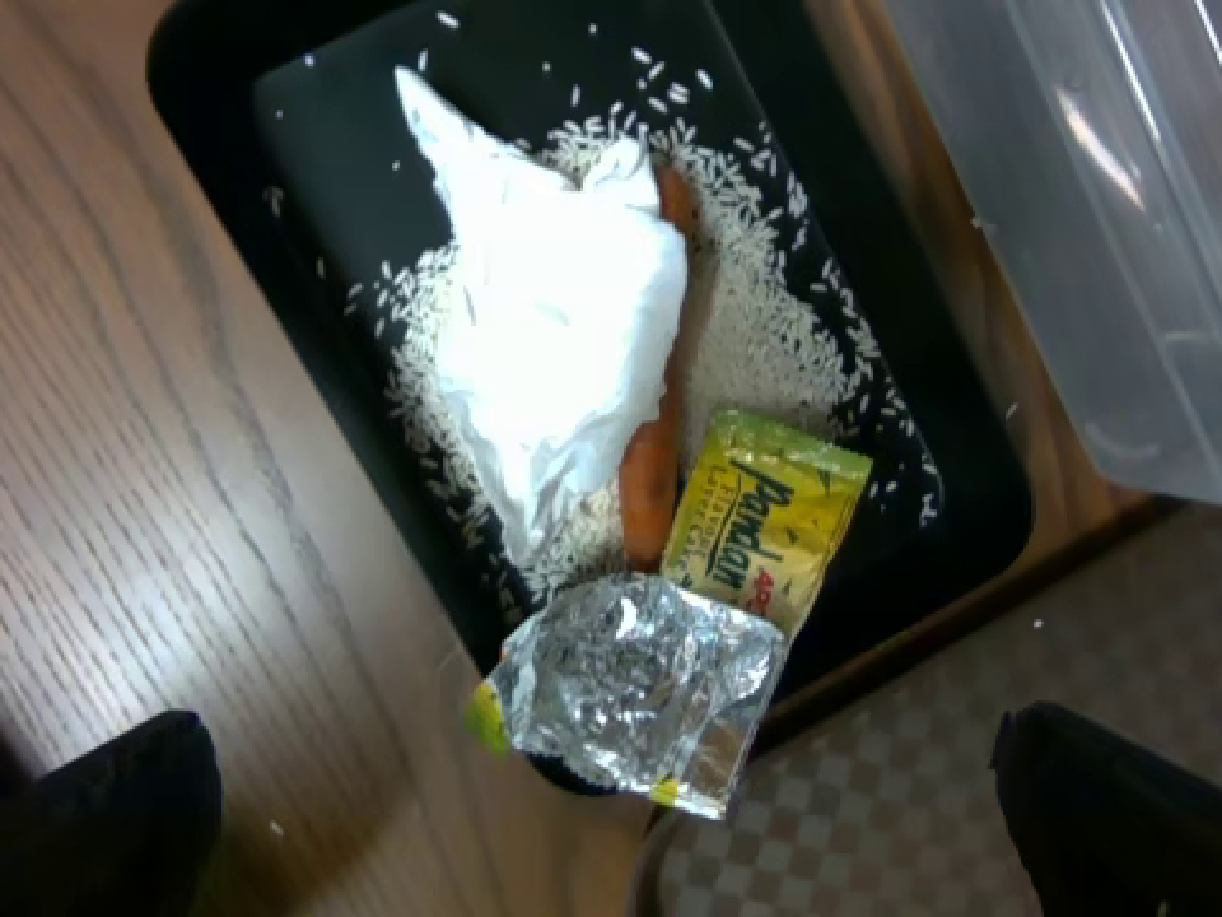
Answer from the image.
The camera defines the axes x right, y down, z forward. What's the position of the orange carrot relative to it in centimetres?

[1.6, 0.4, 27.4]

Camera-frame coordinates of the foil wrapper (x right, y down, z forward), in centimetres?

[1.0, 6.8, 25.9]

